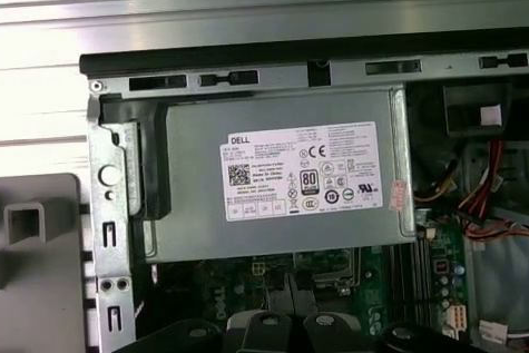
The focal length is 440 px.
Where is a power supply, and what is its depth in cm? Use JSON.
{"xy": [276, 177], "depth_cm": 21.5}
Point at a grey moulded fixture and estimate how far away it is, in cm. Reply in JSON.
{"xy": [10, 301], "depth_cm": 35.7}
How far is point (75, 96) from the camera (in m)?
0.37
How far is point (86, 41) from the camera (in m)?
0.37
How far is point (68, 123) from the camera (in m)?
0.37
